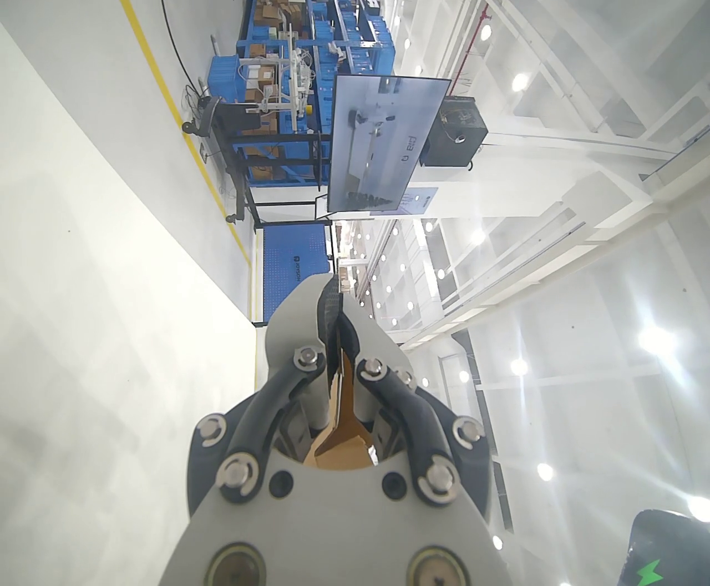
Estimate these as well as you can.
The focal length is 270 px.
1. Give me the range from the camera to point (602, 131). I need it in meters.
3.057 meters
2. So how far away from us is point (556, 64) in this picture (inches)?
125.6 inches
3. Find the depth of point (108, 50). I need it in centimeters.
101.1 centimeters
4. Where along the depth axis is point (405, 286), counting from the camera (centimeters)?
657.9 centimeters
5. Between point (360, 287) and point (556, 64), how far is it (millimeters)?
5311 millimeters
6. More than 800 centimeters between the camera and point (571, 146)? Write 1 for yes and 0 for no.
0
